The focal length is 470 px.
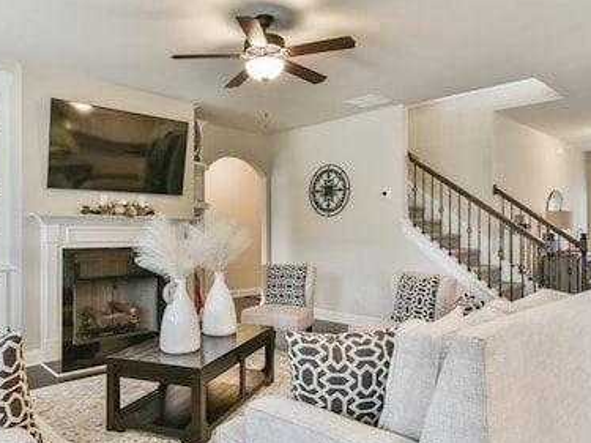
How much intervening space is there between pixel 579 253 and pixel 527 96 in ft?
6.37

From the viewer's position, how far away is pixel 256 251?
8.67 metres

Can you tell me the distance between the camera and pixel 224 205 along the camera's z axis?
843cm

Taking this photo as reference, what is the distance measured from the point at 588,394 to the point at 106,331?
413 cm

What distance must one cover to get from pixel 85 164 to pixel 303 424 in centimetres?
379

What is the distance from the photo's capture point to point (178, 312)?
2791mm

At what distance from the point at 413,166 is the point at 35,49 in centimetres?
501

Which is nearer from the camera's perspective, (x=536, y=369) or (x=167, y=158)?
(x=536, y=369)

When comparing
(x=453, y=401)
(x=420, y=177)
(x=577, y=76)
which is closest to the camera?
(x=453, y=401)

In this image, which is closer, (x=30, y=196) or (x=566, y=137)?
(x=30, y=196)

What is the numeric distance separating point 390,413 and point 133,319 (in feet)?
12.8

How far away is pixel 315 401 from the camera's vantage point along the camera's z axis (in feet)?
5.22

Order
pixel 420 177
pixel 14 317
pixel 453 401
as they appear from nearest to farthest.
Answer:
pixel 453 401 → pixel 14 317 → pixel 420 177

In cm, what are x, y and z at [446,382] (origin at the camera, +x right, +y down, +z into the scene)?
(35, 38, 115)

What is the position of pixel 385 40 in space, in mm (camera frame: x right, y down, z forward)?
(679, -1404, 3755)

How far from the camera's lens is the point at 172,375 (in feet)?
8.35

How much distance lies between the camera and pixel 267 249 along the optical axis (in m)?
7.33

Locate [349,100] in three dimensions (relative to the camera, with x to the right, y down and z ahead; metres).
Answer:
(0.59, -1.39, 5.49)

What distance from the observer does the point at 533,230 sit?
22.2 ft

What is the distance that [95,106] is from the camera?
4430mm

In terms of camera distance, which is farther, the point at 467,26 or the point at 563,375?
the point at 467,26

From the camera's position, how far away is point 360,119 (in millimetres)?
6200

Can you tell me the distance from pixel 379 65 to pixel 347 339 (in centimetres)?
330
